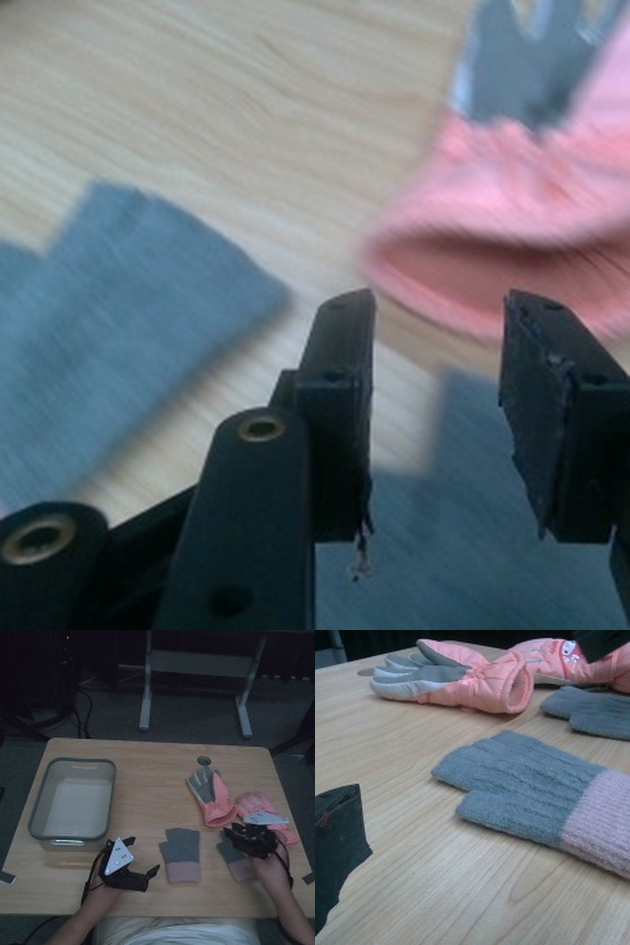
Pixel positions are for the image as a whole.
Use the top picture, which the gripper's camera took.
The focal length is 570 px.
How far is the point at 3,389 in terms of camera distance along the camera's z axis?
0.577ft

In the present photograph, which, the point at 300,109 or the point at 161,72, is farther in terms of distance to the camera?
the point at 161,72

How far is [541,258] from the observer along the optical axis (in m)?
0.17

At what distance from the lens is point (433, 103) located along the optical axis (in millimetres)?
257

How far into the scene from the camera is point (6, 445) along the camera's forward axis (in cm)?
16.5

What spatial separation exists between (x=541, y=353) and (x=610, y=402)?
0.044 feet

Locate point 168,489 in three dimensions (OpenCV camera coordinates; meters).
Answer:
(-0.041, 0.050, 0.168)

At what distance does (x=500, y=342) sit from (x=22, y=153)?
0.699 ft

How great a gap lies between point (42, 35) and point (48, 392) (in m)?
0.22

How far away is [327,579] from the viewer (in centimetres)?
14.2

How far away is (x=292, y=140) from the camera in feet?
0.82

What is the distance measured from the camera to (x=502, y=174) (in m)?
0.16

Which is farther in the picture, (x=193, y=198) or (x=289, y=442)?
(x=193, y=198)

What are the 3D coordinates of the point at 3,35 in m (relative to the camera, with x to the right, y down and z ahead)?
(-0.157, -0.143, 0.310)

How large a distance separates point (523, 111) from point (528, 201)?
55 millimetres

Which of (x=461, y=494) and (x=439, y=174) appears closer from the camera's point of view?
(x=461, y=494)

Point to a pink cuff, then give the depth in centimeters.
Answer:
(463, 206), 15.8 centimeters

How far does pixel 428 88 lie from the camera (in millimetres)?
264
